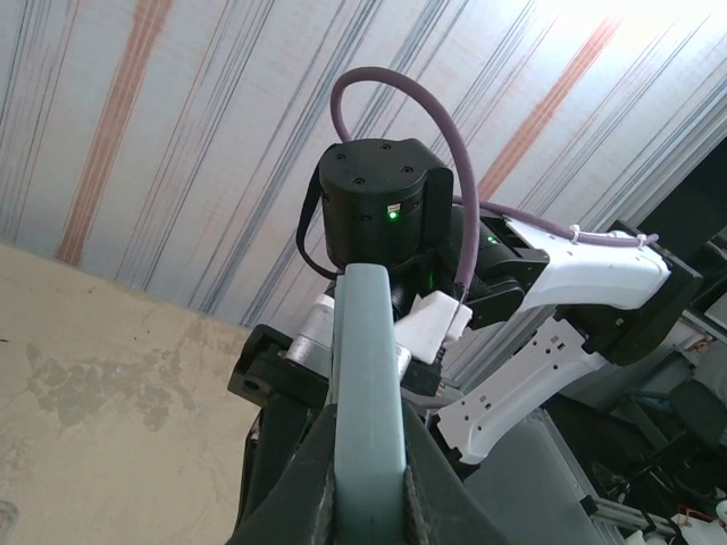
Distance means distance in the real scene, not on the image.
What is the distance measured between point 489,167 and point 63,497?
0.671 metres

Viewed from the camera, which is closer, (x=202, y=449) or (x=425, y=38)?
(x=202, y=449)

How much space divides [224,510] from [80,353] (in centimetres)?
24.9

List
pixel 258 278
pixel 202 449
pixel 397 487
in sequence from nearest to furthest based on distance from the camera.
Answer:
pixel 397 487 → pixel 202 449 → pixel 258 278

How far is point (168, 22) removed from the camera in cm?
53.7

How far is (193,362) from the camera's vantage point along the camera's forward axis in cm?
60.4

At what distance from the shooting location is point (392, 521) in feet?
0.224

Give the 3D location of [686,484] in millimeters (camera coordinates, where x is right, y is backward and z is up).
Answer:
(1932, -2584, -1265)

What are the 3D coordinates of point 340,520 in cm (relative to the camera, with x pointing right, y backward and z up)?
(-0.3, -6.8, -3.9)

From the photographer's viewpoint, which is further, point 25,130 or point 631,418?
point 631,418

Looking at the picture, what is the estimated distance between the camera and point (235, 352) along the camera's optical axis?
26.17 inches

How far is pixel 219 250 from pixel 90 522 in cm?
40.9

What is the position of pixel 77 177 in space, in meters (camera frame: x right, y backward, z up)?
(-0.396, -0.618, 0.130)

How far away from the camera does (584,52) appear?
62.4cm

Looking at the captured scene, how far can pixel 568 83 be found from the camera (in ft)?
2.116

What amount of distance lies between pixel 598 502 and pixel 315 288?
2.224ft

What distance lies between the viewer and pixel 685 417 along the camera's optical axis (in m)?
2.472

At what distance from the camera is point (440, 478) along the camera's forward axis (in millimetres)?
65

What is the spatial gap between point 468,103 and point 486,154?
0.285 ft

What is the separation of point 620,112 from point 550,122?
0.115m

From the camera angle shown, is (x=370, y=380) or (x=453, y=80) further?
(x=453, y=80)

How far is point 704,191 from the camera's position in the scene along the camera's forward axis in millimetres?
767

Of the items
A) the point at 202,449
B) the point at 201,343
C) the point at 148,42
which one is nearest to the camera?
the point at 202,449
